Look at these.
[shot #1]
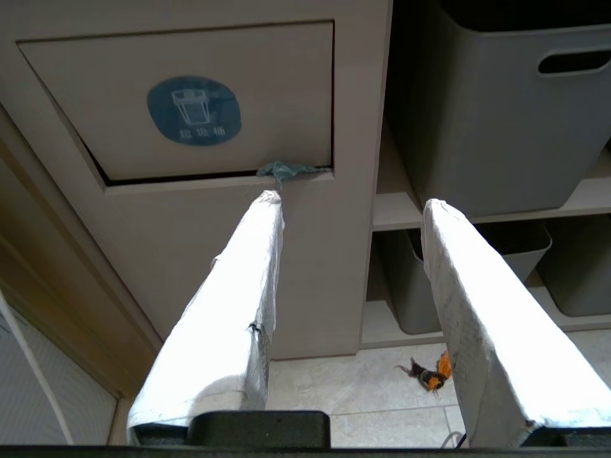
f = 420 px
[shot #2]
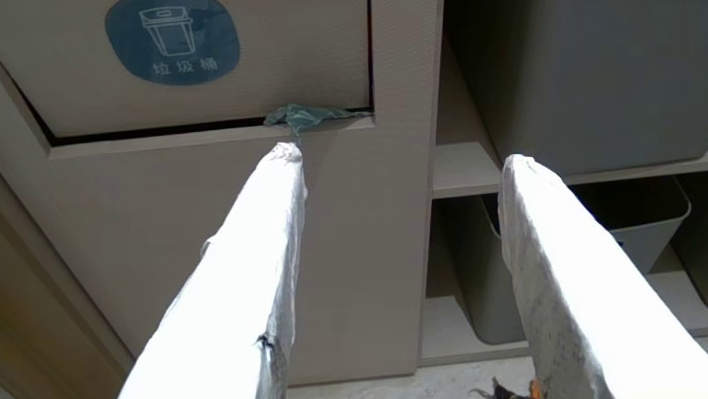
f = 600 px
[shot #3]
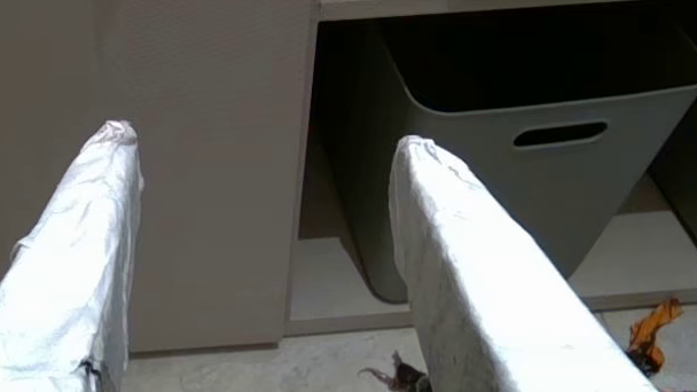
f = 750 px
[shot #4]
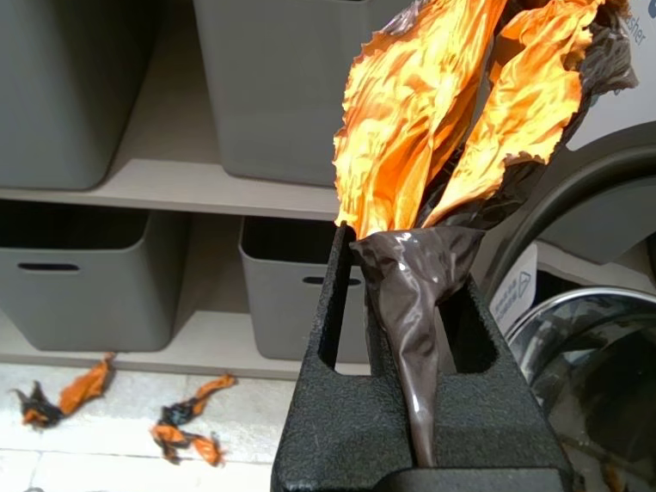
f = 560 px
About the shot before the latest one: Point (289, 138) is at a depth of 0.590 m.
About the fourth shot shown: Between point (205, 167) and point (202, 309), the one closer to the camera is point (205, 167).
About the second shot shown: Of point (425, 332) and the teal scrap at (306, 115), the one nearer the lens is the teal scrap at (306, 115).
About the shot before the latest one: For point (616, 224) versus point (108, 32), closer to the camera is point (108, 32).
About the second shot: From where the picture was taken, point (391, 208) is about 0.653 m away.
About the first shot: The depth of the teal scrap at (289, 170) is 0.530 m.
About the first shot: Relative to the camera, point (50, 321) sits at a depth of 0.620 m.
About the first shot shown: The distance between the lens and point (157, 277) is 0.690 m.
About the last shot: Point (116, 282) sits 0.800 m from the camera.
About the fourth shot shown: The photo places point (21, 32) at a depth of 0.473 m.
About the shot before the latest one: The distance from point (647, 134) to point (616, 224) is 0.279 m.
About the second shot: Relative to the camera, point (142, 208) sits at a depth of 0.612 m.
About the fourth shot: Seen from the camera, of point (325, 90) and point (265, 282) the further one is point (265, 282).
